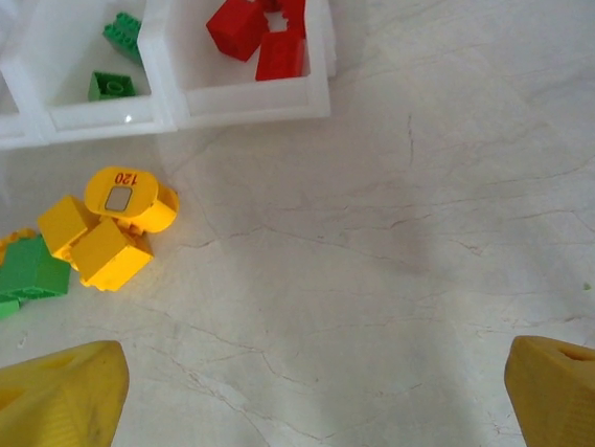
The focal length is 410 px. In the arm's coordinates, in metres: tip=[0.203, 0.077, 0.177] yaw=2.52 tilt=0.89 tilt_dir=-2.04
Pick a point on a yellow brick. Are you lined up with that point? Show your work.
Yellow brick: at (108, 256)
Where the gripper would land if lowered straight down: (368, 377)
Error right in the picture ≈ -0.172 m
Error up in the picture ≈ 0.079 m
Picture right, in the arm's axes = (cos(yaw), sin(yaw)) = (cos(2.52), sin(2.52)) = (-0.813, 0.582)
Picture up, in the arm's axes = (-sin(yaw), cos(yaw)) = (-0.582, -0.813)
Move = error right × picture right + error up × picture up = -0.172 × (-0.813, 0.582) + 0.079 × (-0.582, -0.813) = (0.094, -0.164) m
Goal = tip + move = (0.203, 0.077) + (0.094, -0.164) = (0.297, -0.087) m
Length of the move = √(0.094² + (-0.164)²) = 0.189 m
Lined up (within 0.02 m)? 0.189 ≥ 0.02, so no
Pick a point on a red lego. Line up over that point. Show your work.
Red lego: at (237, 26)
Where the gripper would land if lowered straight down: (368, 377)
Error right in the picture ≈ -0.087 m
Error up in the picture ≈ 0.264 m
Picture right, in the arm's axes = (cos(yaw), sin(yaw)) = (cos(2.52), sin(2.52)) = (-0.813, 0.582)
Picture up, in the arm's axes = (-sin(yaw), cos(yaw)) = (-0.582, -0.813)
Move = error right × picture right + error up × picture up = -0.087 × (-0.813, 0.582) + 0.264 × (-0.582, -0.813) = (-0.083, -0.265) m
Goal = tip + move = (0.203, 0.077) + (-0.083, -0.265) = (0.120, -0.188) m
Length of the move = √((-0.083)² + (-0.265)²) = 0.278 m
Lined up to begin with (within 0.02 m)? 0.278 ≥ 0.02, so no
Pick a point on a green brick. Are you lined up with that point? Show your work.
Green brick: at (31, 275)
Where the gripper would land if lowered straight down: (368, 377)
Error right in the picture ≈ -0.232 m
Error up in the picture ≈ 0.069 m
Picture right, in the arm's axes = (cos(yaw), sin(yaw)) = (cos(2.52), sin(2.52)) = (-0.813, 0.582)
Picture up, in the arm's axes = (-sin(yaw), cos(yaw)) = (-0.582, -0.813)
Move = error right × picture right + error up × picture up = -0.232 × (-0.813, 0.582) + 0.069 × (-0.582, -0.813) = (0.148, -0.191) m
Goal = tip + move = (0.203, 0.077) + (0.148, -0.191) = (0.351, -0.114) m
Length of the move = √(0.148² + (-0.191)²) = 0.242 m
Lined up (within 0.02 m)? 0.242 ≥ 0.02, so no
